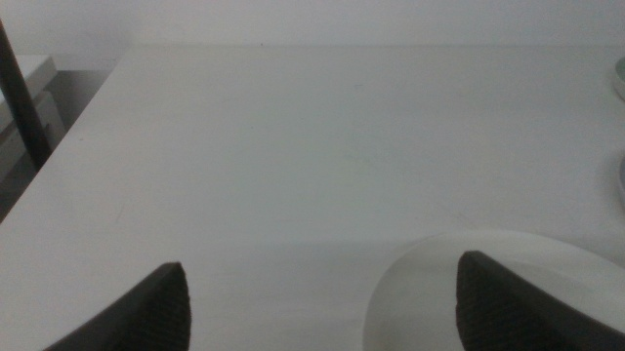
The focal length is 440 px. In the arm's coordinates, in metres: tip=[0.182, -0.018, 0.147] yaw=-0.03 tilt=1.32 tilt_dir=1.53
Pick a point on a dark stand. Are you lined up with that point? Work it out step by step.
Dark stand: pixel (20, 97)
Spot straight below the gripper: below the picture
Error right in the picture ~ -0.246 m
Error up in the picture ~ 0.268 m
Picture right, in the arm's axes = (cos(yaw), sin(yaw)) = (cos(-0.03), sin(-0.03)) = (1.000, -0.030)
Picture up, in the arm's axes = (-sin(yaw), cos(yaw)) = (0.030, 1.000)
Move = error right * picture right + error up * picture up = -0.246 * (1.000, -0.030) + 0.268 * (0.030, 1.000) = (-0.238, 0.275) m
Target = tip + move = (0.182, -0.018) + (-0.238, 0.275) = (-0.056, 0.257) m
Distance to move = sqrt((-0.238)**2 + 0.275**2) = 0.364 m
Lined up (within 0.02 m)? 0.364 >= 0.02, so no
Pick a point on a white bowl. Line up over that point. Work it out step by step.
White bowl: pixel (415, 292)
Spot straight below the gripper: below the picture
Error right in the picture ~ 0.066 m
Error up in the picture ~ 0.105 m
Picture right, in the arm's axes = (cos(yaw), sin(yaw)) = (cos(-0.03), sin(-0.03)) = (1.000, -0.030)
Picture up, in the arm's axes = (-sin(yaw), cos(yaw)) = (0.030, 1.000)
Move = error right * picture right + error up * picture up = 0.066 * (1.000, -0.030) + 0.105 * (0.030, 1.000) = (0.069, 0.103) m
Target = tip + move = (0.182, -0.018) + (0.069, 0.103) = (0.251, 0.085) m
Distance to move = sqrt(0.069**2 + 0.103**2) = 0.124 m
Lined up before moving (within 0.02 m)? 0.124 >= 0.02, so no
